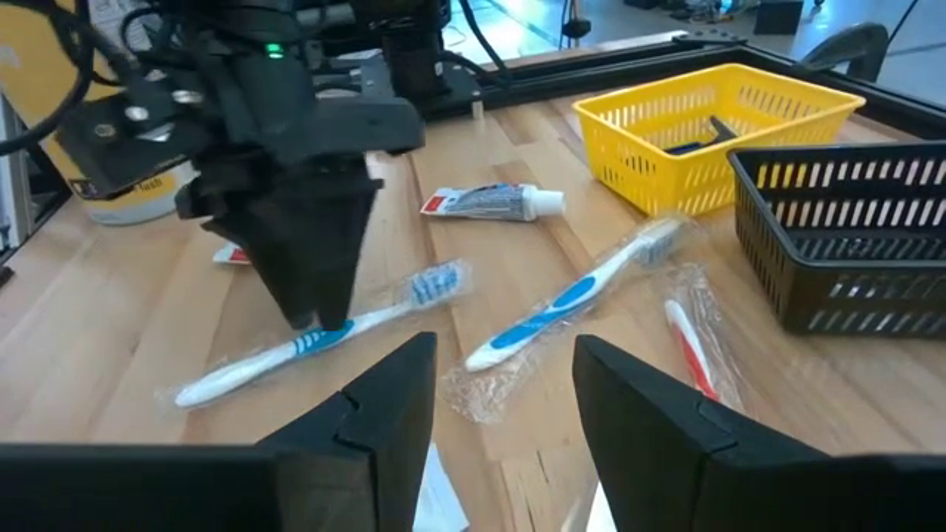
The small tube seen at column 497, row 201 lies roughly 23.6 centimetres from the fingertips.
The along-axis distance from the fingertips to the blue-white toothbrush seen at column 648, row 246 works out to 17.0 centimetres.
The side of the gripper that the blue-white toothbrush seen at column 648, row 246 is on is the right.
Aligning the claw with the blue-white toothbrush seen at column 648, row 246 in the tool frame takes 9.3 centimetres right and 3.0 centimetres down.
